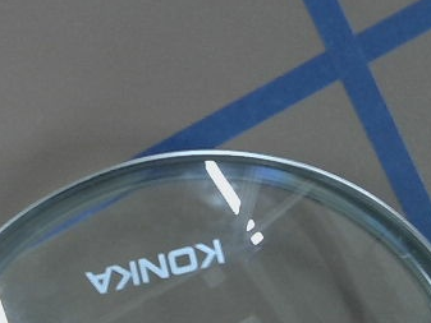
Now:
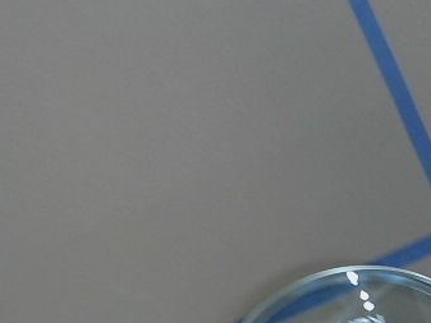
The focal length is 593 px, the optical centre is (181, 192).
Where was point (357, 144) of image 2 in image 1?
out of view
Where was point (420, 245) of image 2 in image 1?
[281, 88]
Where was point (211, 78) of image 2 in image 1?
out of view
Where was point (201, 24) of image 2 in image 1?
out of view
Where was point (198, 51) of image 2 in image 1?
out of view
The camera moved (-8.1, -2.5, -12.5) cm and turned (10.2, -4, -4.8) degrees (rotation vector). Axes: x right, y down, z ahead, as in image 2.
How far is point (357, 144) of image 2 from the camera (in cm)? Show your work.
Match in image 1: out of view, so can't triangulate
Depth ≈ 31.8 cm
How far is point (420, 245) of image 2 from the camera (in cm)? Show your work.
Match in image 1: (281, 88)
Lens distortion: small
Corrected for the turn = (281, 88) rotated by (-10.2, 4, 4.8) degrees = (326, 204)
Shift in x = 326 − 420 = -94 px
Pixels from centre = 326 − 181 = 145 px
Depth = (focal length × move right − pixels from centre × move ahead) ÷ shift = (593 × (-8.1) − 145 × (-12.5)) ÷ (-94) = (-4803.3 − (-1812.5)) ÷ (-94) = -2990.8 ÷ (-94) = 31.8 cm
